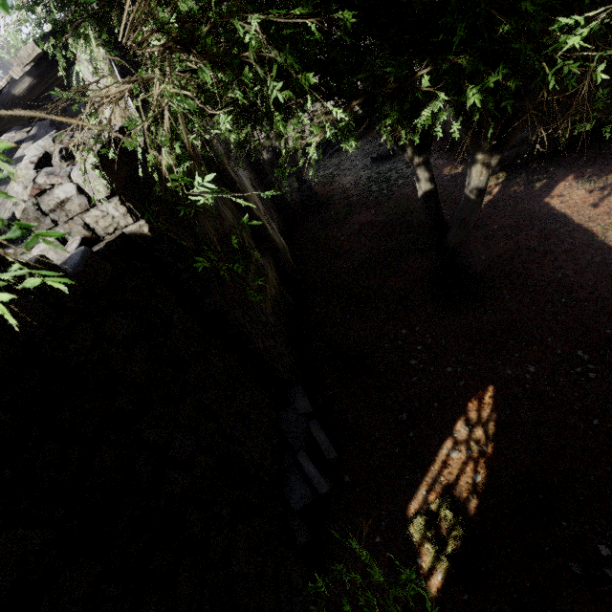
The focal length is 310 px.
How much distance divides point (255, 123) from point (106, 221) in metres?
2.96

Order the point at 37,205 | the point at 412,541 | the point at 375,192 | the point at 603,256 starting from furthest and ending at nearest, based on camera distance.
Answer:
the point at 375,192 > the point at 603,256 > the point at 412,541 > the point at 37,205

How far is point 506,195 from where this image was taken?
31.9 feet

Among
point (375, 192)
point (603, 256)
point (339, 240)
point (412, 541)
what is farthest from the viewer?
point (375, 192)

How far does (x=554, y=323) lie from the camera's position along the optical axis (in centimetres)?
648

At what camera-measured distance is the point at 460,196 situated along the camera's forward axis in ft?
34.8

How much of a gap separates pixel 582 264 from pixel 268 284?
7.61 meters

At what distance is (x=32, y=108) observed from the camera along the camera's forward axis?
7.40m

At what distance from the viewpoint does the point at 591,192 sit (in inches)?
328

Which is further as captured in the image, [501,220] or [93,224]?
[501,220]

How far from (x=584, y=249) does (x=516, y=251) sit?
134cm

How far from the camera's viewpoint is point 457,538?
4789 mm

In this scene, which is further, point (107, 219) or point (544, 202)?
point (544, 202)

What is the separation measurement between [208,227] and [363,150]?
14004 mm

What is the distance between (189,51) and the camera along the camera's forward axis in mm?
2070

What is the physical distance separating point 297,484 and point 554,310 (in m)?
6.44

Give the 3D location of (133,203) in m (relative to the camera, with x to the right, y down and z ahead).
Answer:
(-2.13, -1.27, 3.78)

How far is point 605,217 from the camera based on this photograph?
7.63 metres

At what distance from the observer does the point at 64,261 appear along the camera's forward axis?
3191 mm

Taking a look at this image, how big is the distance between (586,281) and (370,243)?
6.10 meters

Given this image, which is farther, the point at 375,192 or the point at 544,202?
the point at 375,192

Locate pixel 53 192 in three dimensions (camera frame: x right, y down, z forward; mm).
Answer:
(-2896, -1298, 3504)

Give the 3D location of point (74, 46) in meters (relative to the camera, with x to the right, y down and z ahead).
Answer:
(-2.93, -3.28, 3.87)
